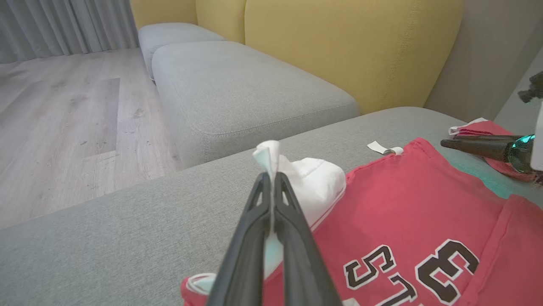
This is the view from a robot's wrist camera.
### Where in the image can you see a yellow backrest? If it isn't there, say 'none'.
(339, 42)

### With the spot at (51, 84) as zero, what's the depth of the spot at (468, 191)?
-134.6 cm

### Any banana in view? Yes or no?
no

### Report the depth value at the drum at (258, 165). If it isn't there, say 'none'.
none

